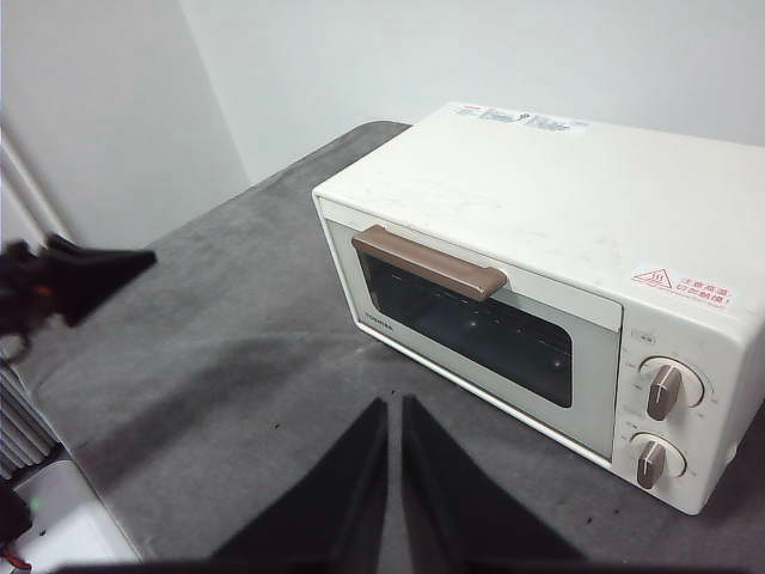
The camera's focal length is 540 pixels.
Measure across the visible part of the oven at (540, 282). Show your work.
Real span ≈ 27.6 cm
Edge pixels: (520, 420), (564, 119)
Span in the image = √((564 − 520)² + (420 − 119)²) = 304 px
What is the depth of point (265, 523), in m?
0.074
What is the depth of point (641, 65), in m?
0.698
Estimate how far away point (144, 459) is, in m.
0.543
